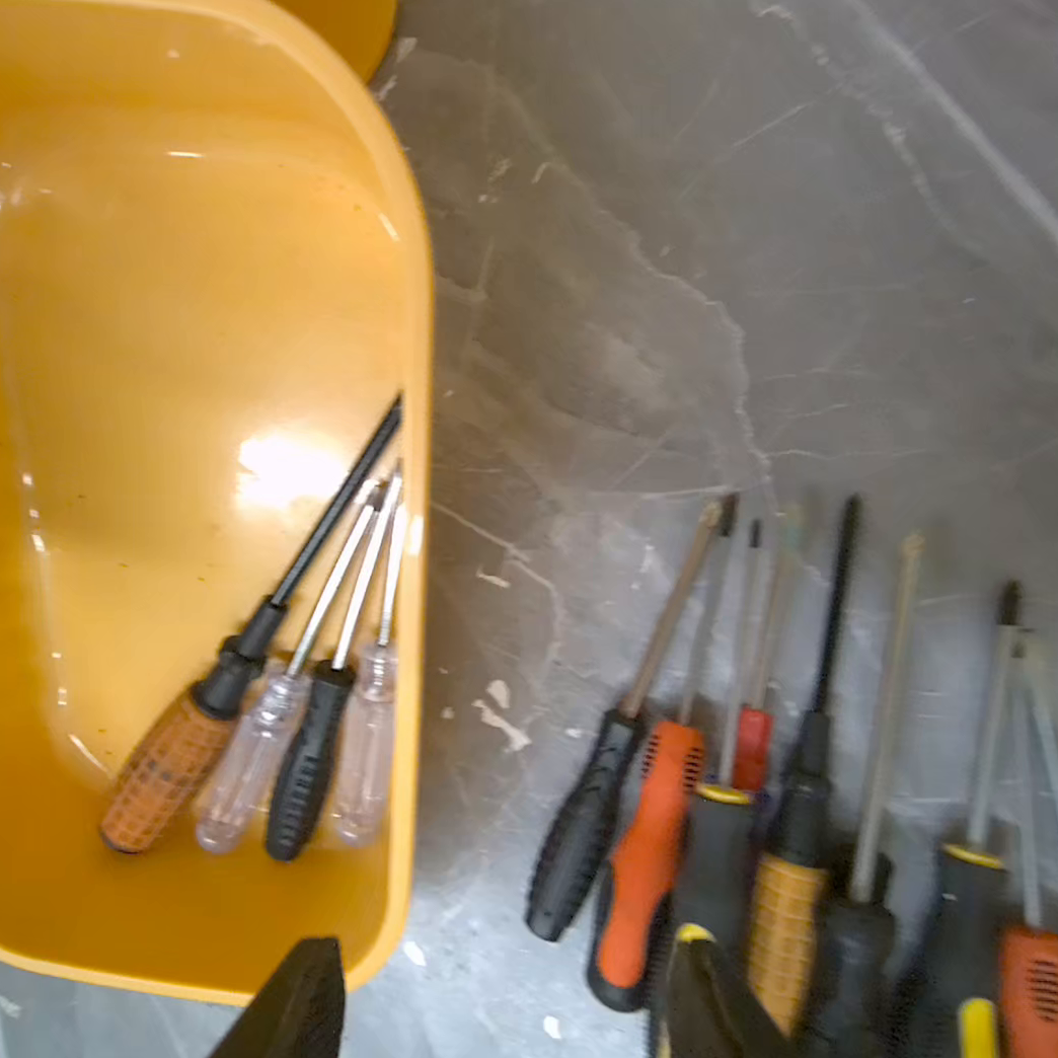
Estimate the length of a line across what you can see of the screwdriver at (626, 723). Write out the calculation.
Real span ≈ 14.7 cm
Endpoints: (537, 935), (721, 499)
Span in pixels = √((721 − 537)² + (935 − 499)²) = 473 px
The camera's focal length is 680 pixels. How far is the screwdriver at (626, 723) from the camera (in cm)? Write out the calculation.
Depth = focal length × real span ÷ span in pixels = 680 × 14.7 ÷ 473 = 21.1 cm
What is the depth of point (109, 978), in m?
0.21
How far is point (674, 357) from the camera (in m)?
0.24
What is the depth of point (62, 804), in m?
0.25
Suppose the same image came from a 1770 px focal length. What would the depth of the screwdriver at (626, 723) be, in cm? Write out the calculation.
Depth = focal length × real span ÷ span in pixels = 1770 × 14.7 ÷ 473 = 55.0 cm
